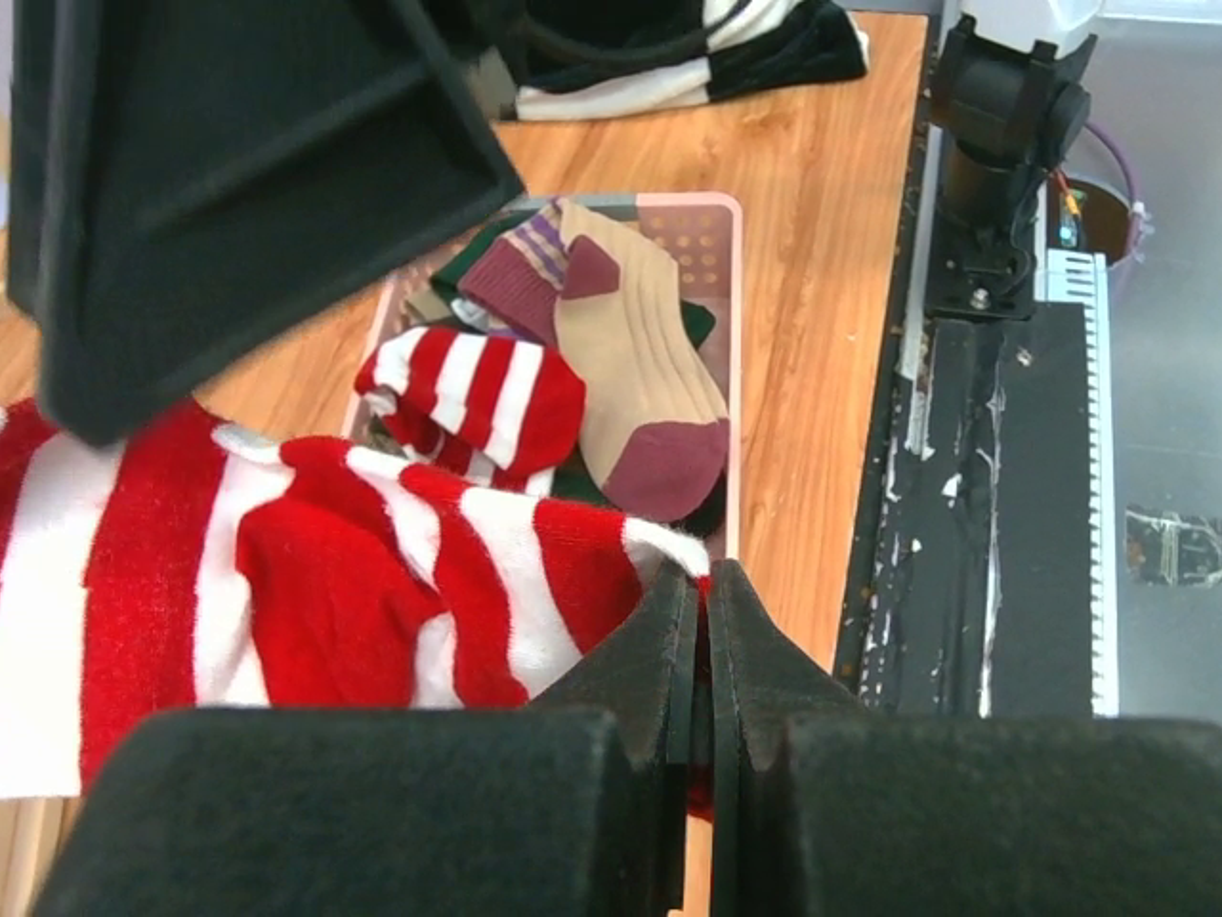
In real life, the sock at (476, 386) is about 106 mm long.
